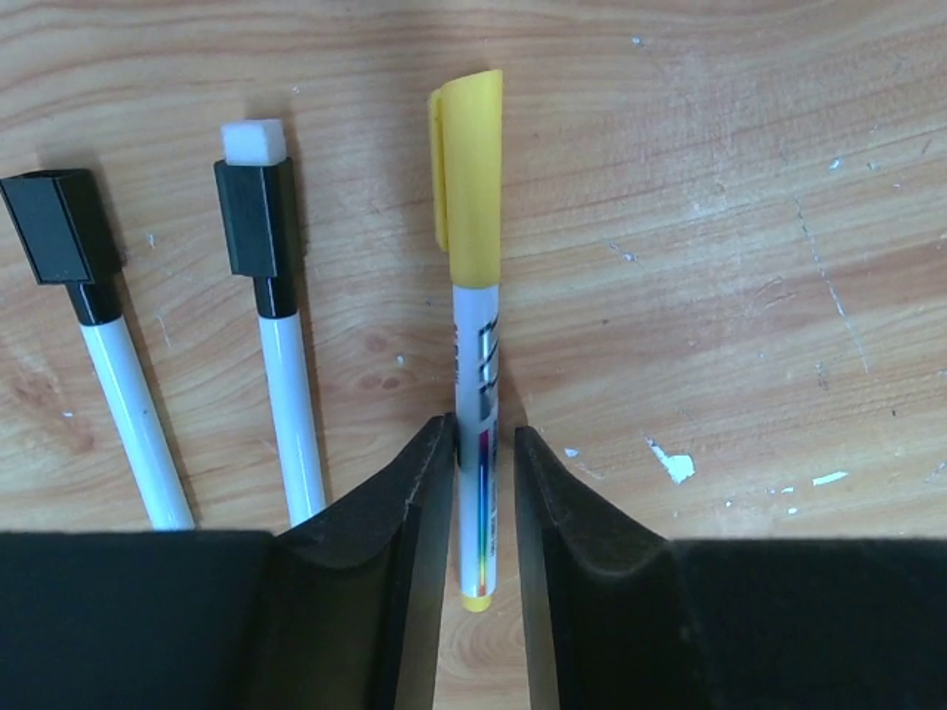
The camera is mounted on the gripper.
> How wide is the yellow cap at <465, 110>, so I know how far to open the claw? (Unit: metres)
0.014
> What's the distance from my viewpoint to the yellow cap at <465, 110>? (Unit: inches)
4.3
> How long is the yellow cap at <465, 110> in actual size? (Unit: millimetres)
40
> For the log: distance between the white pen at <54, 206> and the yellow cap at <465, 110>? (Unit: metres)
0.086
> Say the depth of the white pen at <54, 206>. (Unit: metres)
0.116
